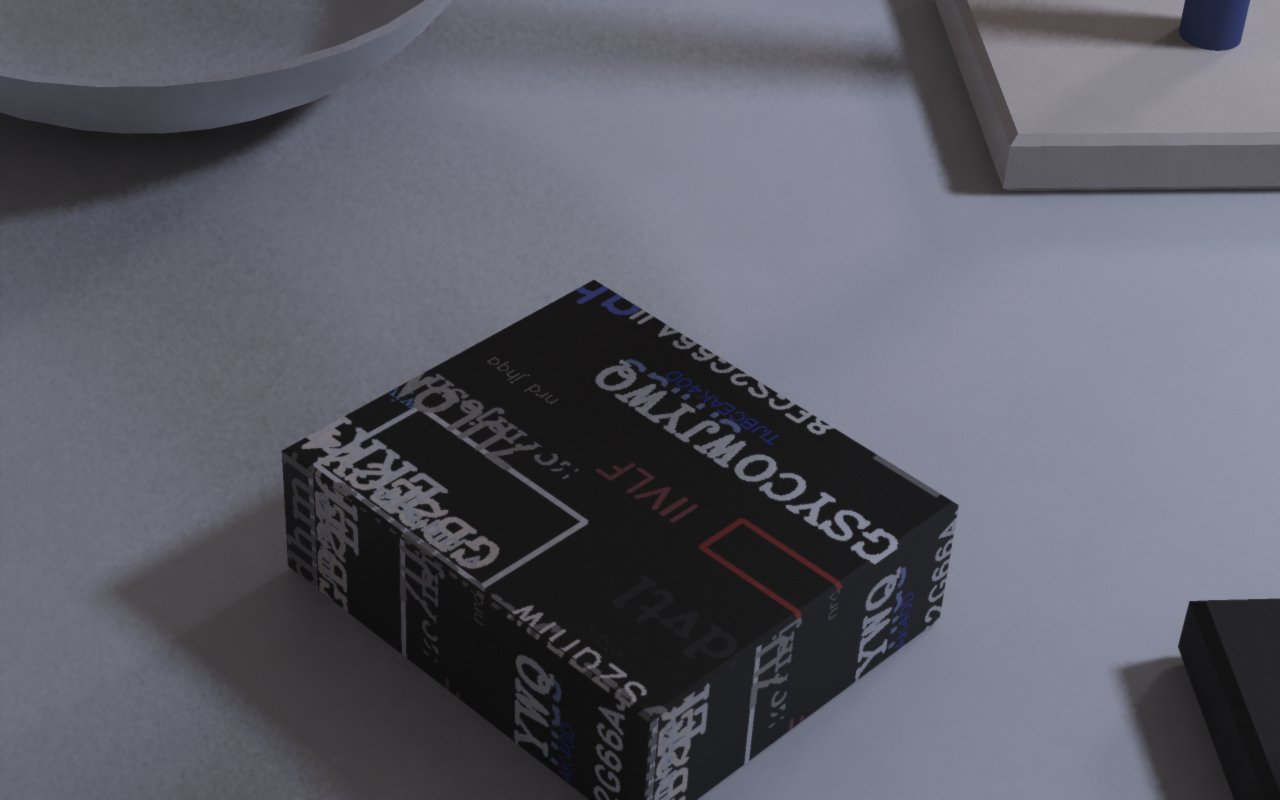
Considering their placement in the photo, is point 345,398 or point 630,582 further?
point 345,398

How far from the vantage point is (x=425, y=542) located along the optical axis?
16.18 inches

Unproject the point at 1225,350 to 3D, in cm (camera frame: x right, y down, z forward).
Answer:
(12.1, -1.0, 51.2)

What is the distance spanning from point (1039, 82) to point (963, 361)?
91mm

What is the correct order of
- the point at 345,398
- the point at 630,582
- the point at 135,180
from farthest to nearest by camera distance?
the point at 135,180 > the point at 345,398 > the point at 630,582

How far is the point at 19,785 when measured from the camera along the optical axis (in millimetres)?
403

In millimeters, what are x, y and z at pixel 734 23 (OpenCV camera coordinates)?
(23, -92, 608)

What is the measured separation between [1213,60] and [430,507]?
9.86 inches

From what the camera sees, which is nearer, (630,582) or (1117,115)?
(630,582)

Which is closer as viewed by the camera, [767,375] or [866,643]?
[866,643]

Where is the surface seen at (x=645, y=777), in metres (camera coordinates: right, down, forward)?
(0.001, 0.059, 0.390)

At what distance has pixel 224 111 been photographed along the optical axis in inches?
20.60

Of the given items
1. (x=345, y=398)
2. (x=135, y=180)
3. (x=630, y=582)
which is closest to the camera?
(x=630, y=582)

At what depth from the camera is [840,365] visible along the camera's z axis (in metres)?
0.502

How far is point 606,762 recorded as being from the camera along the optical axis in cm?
39.6

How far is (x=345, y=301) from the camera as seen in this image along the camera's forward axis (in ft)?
1.675

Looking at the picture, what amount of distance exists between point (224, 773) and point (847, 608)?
0.349ft

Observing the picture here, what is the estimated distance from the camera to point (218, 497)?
0.461 m

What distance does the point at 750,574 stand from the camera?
40.8 cm

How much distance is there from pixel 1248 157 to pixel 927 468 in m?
0.129

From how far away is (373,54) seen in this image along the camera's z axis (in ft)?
1.748

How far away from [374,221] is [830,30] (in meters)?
0.138

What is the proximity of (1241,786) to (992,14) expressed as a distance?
0.239m
